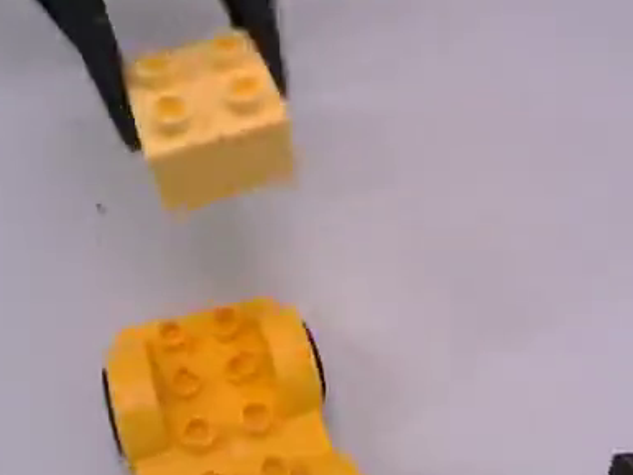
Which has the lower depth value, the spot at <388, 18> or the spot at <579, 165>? spot at <579, 165>
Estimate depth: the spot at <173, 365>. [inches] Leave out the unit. 7.3
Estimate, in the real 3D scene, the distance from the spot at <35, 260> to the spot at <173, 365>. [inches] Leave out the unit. 3.2
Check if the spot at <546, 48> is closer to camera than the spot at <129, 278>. No
